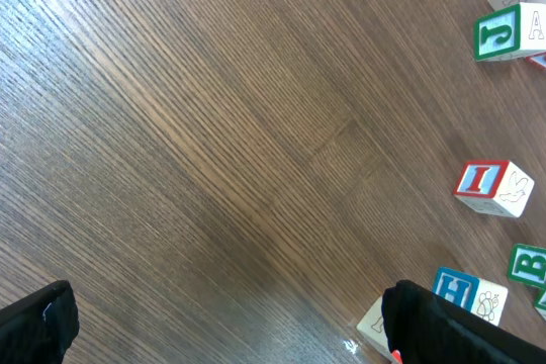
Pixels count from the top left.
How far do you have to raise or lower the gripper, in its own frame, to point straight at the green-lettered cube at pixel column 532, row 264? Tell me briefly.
Shift 10 centimetres down.
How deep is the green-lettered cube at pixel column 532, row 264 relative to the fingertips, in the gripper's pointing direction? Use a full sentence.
Ignoring sideways offset, the green-lettered cube at pixel column 532, row 264 is ahead of the fingertips along the approach axis by 13 centimetres.
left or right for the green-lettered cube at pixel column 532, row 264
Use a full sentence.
The green-lettered cube at pixel column 532, row 264 lies to the gripper's right.
